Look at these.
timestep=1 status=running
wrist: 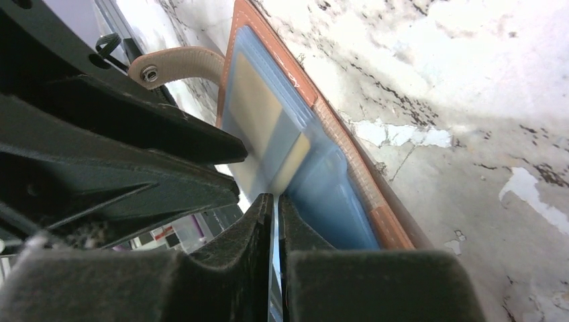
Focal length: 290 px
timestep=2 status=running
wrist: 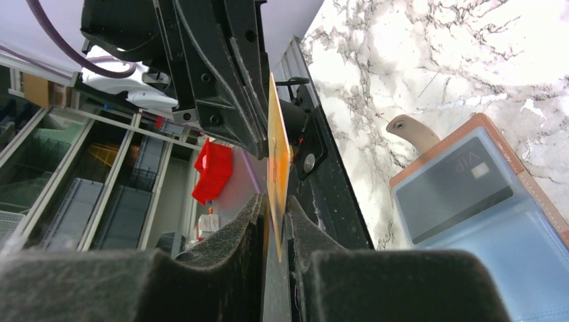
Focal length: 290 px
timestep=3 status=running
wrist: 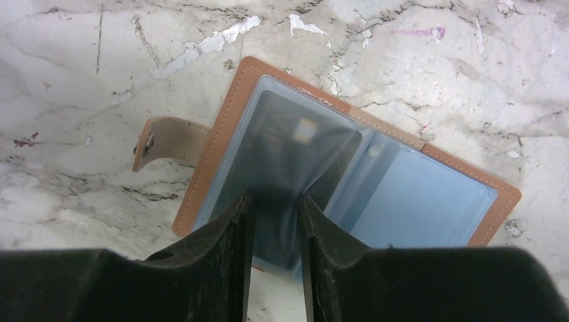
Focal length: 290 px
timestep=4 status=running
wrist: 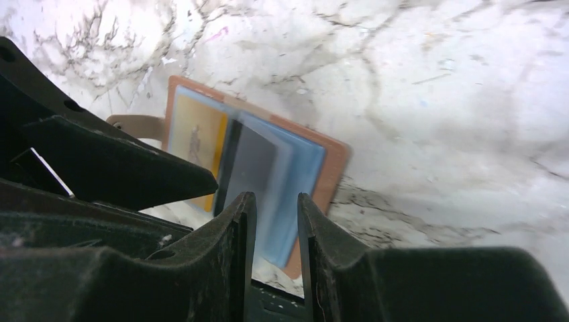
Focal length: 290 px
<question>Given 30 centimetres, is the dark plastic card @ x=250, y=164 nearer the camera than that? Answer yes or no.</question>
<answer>yes</answer>
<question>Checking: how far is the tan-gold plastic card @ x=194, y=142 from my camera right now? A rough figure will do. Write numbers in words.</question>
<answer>twenty-four centimetres</answer>
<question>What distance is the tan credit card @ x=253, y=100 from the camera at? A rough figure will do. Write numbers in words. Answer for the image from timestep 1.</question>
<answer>fourteen centimetres</answer>
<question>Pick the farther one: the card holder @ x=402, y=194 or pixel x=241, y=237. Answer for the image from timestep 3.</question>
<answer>the card holder @ x=402, y=194</answer>
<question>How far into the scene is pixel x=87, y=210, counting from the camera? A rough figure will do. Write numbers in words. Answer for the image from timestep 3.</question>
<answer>sixteen centimetres</answer>
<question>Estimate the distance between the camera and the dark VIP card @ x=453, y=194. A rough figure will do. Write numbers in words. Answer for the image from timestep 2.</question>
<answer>twenty-two centimetres</answer>
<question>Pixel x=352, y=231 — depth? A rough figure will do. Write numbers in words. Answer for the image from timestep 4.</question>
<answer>nineteen centimetres</answer>
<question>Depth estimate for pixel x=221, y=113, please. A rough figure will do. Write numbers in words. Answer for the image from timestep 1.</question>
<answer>seventeen centimetres</answer>
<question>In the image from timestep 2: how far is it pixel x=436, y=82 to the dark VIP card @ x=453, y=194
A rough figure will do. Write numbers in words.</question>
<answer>twelve centimetres</answer>
